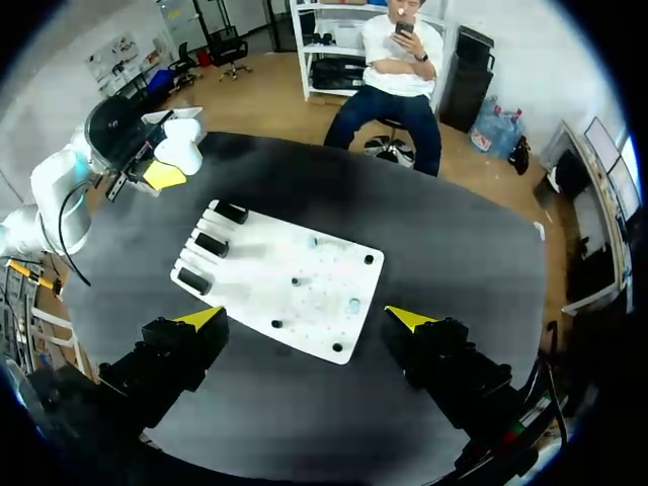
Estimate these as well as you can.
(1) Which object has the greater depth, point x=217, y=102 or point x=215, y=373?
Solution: point x=217, y=102
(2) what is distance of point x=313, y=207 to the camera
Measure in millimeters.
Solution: 336 millimetres
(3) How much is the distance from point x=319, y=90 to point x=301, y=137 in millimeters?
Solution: 580 millimetres
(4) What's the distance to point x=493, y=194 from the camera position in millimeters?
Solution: 1153 millimetres
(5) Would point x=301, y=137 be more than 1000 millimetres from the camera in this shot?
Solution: yes
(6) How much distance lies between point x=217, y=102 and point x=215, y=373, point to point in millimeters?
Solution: 2724 millimetres
